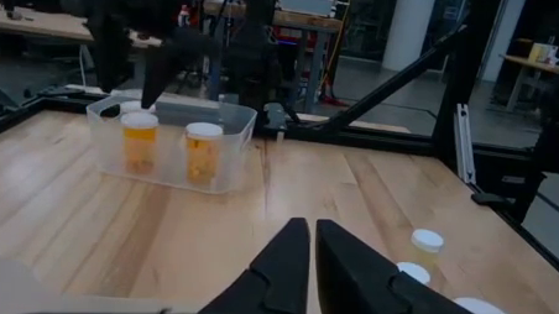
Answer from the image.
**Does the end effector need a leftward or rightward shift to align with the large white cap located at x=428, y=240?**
right

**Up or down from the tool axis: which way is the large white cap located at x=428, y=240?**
down

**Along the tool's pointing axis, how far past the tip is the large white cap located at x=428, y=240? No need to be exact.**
9 in

